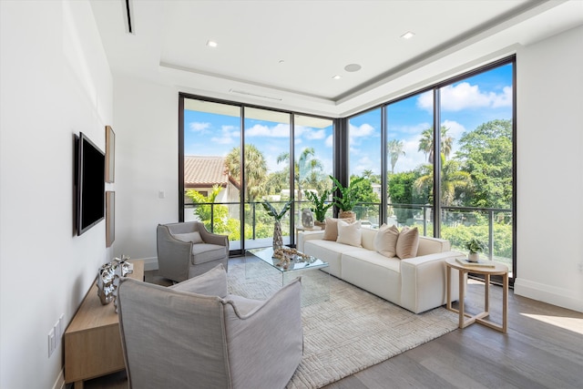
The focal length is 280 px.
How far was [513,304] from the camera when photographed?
301cm

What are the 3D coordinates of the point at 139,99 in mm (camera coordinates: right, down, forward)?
(-2319, -1448, 4316)

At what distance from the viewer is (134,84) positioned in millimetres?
4270

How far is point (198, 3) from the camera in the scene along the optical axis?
108 inches

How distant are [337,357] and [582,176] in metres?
3.04

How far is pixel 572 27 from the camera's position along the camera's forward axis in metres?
2.91

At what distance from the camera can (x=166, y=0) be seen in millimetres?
2533

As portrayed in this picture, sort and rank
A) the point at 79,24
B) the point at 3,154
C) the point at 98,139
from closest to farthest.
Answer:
the point at 3,154
the point at 79,24
the point at 98,139

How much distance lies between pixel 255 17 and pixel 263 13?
13 cm

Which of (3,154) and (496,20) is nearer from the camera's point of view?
(3,154)

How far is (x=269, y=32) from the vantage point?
3.28 meters

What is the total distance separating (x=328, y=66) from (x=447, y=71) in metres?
1.70

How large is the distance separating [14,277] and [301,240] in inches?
149

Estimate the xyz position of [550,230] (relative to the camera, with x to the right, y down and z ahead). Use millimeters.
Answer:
(2822, 387, 3074)

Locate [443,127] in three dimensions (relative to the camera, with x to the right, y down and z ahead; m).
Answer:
(2.34, -1.04, 4.36)

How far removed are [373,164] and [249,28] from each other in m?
3.49

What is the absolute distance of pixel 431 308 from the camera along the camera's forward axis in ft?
9.43

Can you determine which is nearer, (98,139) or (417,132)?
(98,139)

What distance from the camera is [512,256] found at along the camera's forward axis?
350 cm

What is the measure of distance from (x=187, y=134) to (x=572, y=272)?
5.38 meters

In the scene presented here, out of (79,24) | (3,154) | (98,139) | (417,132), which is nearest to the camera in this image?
(3,154)

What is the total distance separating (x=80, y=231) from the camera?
2.01 m

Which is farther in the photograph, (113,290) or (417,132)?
(417,132)
